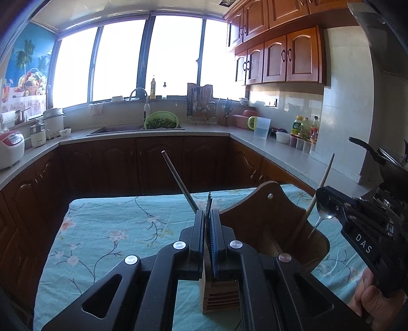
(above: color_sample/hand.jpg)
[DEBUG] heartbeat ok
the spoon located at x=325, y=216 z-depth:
0.158 m
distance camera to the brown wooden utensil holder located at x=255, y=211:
0.160 m
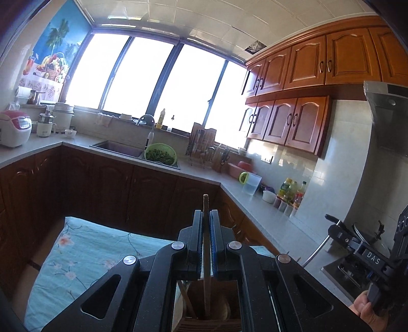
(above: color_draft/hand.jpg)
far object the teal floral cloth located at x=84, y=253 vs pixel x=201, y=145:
Pixel x=201, y=145
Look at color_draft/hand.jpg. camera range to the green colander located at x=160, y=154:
1.451 m
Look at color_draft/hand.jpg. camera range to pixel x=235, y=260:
0.073 m
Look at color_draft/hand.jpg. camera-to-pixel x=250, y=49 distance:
1.243 m
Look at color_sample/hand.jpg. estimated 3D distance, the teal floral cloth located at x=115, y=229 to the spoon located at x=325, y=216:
0.379 m
